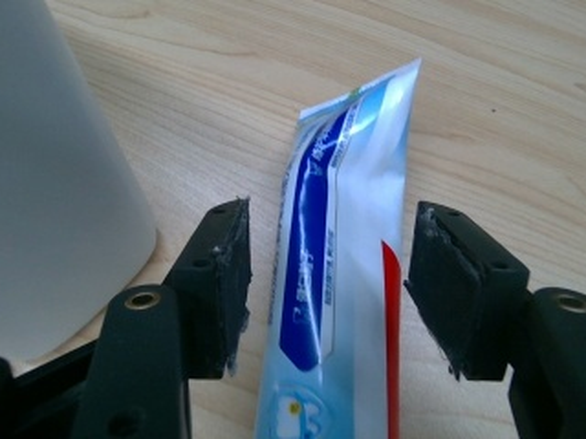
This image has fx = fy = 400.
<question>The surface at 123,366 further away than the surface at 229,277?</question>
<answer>no</answer>
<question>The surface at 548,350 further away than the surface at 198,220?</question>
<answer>no</answer>
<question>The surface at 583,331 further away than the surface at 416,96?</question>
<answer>no</answer>
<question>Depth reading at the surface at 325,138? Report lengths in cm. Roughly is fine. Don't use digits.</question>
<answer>thirteen centimetres</answer>
